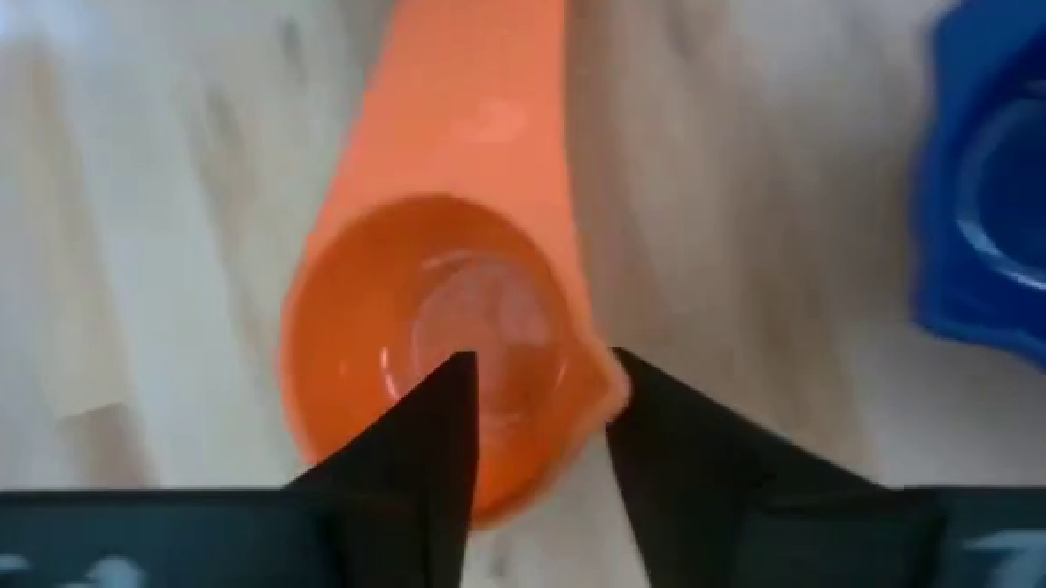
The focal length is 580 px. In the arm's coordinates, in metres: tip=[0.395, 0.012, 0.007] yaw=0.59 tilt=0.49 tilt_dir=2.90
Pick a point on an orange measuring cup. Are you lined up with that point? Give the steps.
Orange measuring cup: at (440, 275)
Spot straight below the gripper: (537, 375)
Offset right in the image: about -0.018 m
Offset up in the image: about 0.019 m
Image right, in the arm's axes = (cos(yaw), sin(yaw)) = (cos(0.59), sin(0.59)) = (0.831, 0.556)
Image up, in the arm's axes = (-sin(yaw), cos(yaw)) = (-0.556, 0.831)
Move = offset right * image right + offset up * image up = -0.018 * (0.831, 0.556) + 0.019 * (-0.556, 0.831) = (-0.026, 0.006) m
New position = tip + move = (0.395, 0.012) + (-0.026, 0.006) = (0.369, 0.018) m
Length of the move = sqrt((-0.026)^2 + 0.006^2) = 0.027 m
Lined up (within 0.02 m)? 0.027 >= 0.02, so no
